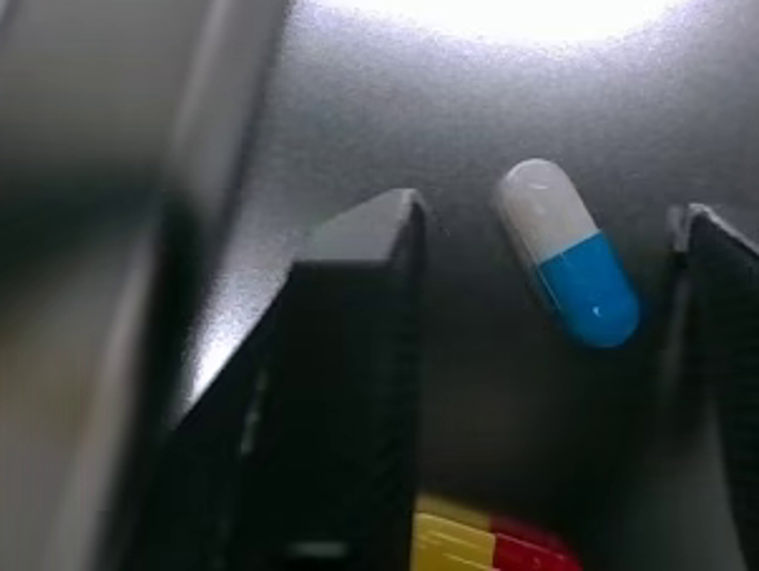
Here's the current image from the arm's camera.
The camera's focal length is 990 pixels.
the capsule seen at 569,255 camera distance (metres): 0.11
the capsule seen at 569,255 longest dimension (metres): 0.02
